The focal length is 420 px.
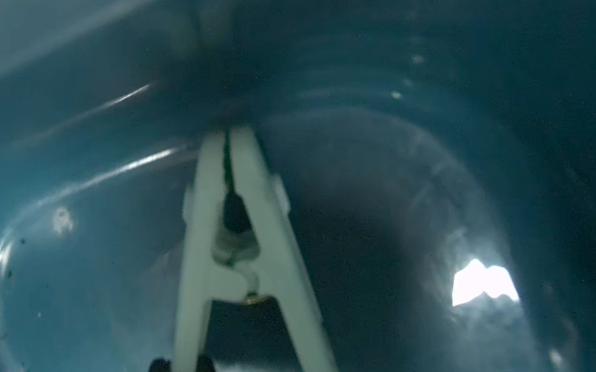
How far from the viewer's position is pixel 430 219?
0.098m

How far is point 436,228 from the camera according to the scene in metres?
0.099

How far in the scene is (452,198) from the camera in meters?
0.098

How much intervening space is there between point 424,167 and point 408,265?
0.020 metres

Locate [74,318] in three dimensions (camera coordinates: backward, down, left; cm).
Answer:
(-10.5, 3.4, 6.0)

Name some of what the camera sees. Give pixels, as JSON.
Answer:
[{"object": "pale mint clothespin", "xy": [240, 235]}]

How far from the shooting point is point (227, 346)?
0.340 ft

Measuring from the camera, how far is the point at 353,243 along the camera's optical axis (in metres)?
0.099

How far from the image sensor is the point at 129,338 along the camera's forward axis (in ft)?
0.345

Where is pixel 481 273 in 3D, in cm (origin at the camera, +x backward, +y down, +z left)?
(-10.1, 1.6, -3.5)

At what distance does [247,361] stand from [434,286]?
0.144ft

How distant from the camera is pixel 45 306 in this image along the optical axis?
10.4 centimetres

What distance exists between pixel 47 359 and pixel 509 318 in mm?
112

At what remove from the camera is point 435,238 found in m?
0.099
